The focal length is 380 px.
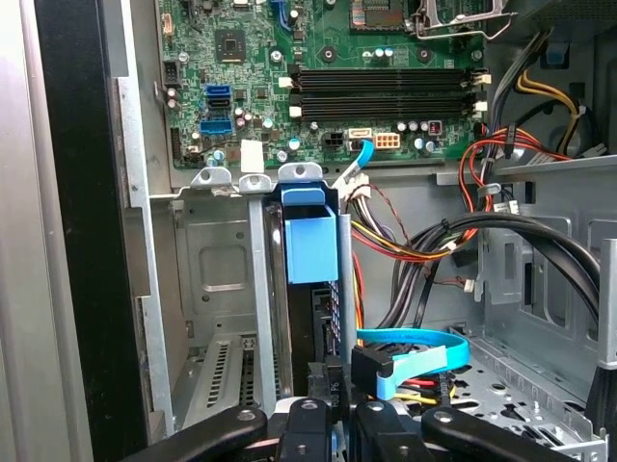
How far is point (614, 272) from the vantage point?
0.558 feet

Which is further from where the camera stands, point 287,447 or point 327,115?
point 327,115

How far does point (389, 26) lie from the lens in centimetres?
29.3

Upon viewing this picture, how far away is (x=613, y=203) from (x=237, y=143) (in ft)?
0.780

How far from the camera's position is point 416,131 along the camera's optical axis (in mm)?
301

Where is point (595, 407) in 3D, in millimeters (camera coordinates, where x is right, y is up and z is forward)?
(149, -89, 196)

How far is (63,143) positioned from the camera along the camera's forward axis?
0.124 m

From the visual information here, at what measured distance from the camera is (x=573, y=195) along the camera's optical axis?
0.229 meters

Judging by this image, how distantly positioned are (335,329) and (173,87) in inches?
8.34

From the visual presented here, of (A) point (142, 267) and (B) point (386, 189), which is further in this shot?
(B) point (386, 189)

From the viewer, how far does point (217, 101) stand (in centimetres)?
27.6

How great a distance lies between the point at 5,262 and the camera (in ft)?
0.950

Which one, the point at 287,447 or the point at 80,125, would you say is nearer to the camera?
the point at 287,447

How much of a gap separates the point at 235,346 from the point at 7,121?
0.240 m

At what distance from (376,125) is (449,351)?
201mm

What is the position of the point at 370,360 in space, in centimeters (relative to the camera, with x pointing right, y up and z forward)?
(2.2, -4.4, 13.5)

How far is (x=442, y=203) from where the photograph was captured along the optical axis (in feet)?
1.072

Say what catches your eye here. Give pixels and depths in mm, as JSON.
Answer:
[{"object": "disk", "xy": [310, 250], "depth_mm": 156}, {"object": "silver drive cage", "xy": [217, 279], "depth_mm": 310}, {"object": "motherboard", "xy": [328, 78], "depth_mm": 286}]
